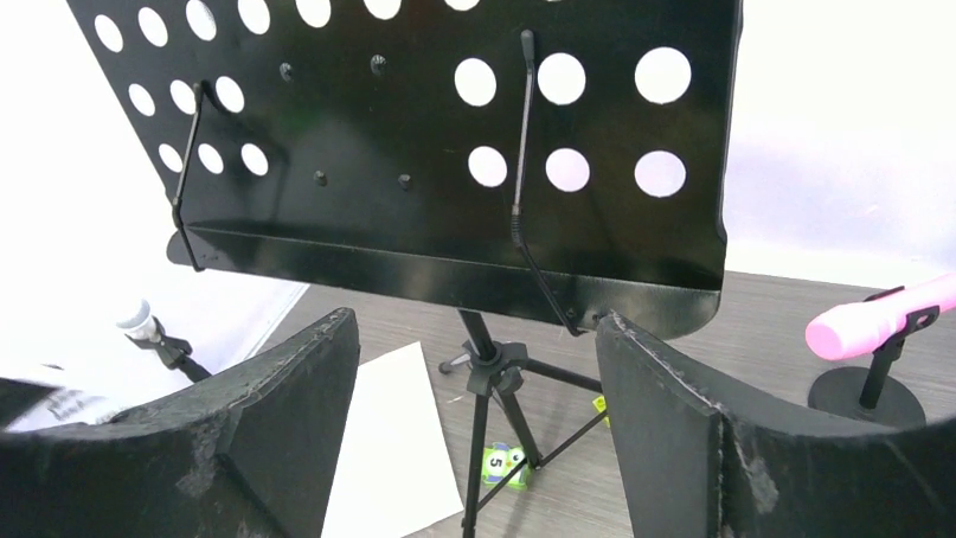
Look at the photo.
Question: Would a coin placed midway between the tripod leg near [480, 416] and the pink microphone near [853, 327] be on the left of the pink microphone near [853, 327] in the photo?
[a] no
[b] yes
Answer: [b]

Question: In the camera's view, should the gripper head left or right to get from the pink microphone near [853, 327] to the tripod leg near [480, 416]?
[a] right
[b] left
Answer: [b]

